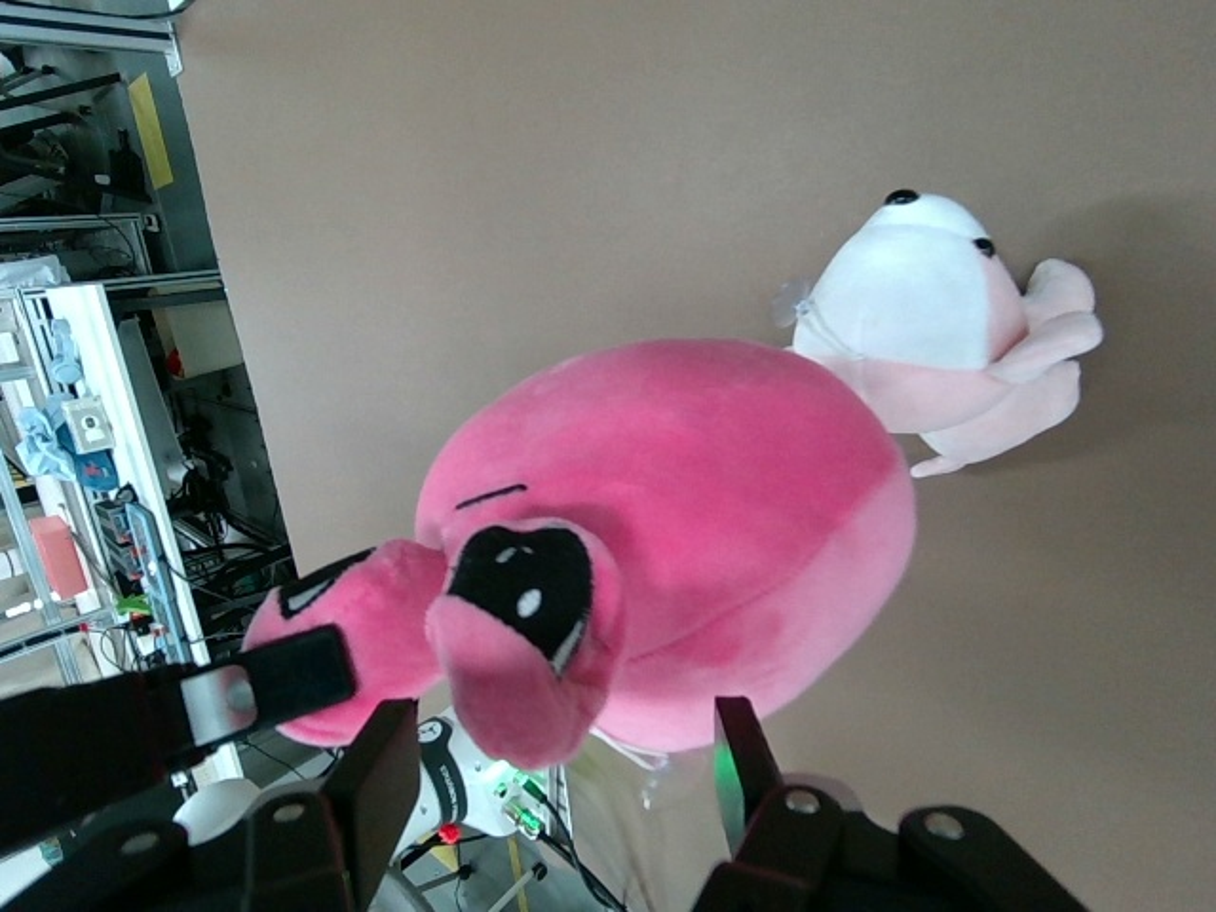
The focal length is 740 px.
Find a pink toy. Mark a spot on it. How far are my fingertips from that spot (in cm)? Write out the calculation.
Where the fingertips would meet: pixel (564, 726), depth ≈ 16.4 cm
Pink toy: pixel (669, 527), depth ≈ 21.0 cm
Forward = object depth - fingertip depth = 21.0 - 16.4 = 4.6 cm
Right of the fingertips ≈ 2.7 cm
Down from the fingertips ≈ -4.0 cm
Distance = sqrt(forward^2 + right^2 + down^2) = sqrt(4.6^2 + 2.7^2 + (-4.0)^2) = 6.7 cm
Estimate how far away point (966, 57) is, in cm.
41.6
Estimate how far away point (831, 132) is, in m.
0.481
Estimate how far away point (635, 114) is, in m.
0.585
